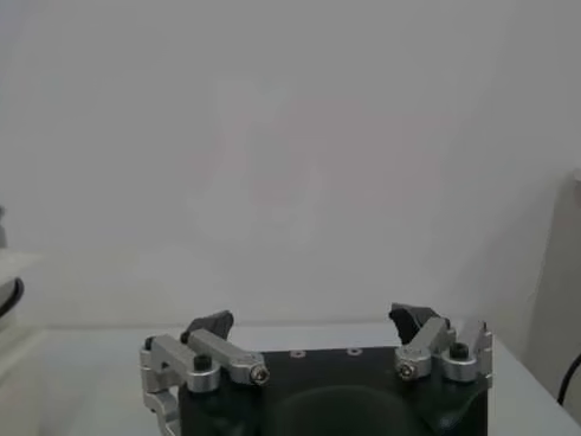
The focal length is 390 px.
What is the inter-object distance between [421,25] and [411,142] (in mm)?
148

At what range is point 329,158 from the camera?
0.54 metres

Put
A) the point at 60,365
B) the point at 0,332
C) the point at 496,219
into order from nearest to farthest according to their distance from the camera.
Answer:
the point at 0,332 < the point at 60,365 < the point at 496,219

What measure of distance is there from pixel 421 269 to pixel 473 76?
27.5 cm

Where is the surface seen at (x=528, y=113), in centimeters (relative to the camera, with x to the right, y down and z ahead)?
(32.3, -14.2, 52.6)

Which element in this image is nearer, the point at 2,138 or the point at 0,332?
the point at 0,332

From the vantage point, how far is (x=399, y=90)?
20.50 inches

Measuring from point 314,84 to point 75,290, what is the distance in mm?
467

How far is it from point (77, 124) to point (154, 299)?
0.892 ft

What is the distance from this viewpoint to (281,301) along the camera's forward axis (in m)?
0.59

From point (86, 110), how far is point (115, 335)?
12.85 inches

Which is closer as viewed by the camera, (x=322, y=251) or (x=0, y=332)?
(x=0, y=332)

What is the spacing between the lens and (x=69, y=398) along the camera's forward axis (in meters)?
0.43

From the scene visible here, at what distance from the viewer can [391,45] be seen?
50.8cm

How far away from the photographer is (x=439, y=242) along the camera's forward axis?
0.57 m

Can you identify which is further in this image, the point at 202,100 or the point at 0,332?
the point at 202,100

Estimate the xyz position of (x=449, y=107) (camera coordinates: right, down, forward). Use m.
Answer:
(0.214, -0.149, 0.525)

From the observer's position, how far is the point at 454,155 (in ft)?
1.77

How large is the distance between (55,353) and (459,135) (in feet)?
2.08

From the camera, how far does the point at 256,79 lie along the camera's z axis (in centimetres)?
52.0

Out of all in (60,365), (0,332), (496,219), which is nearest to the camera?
(0,332)

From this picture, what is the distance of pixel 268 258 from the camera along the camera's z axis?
57.7 cm

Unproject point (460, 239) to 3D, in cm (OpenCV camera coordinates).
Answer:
(25.0, 3.2, 56.8)
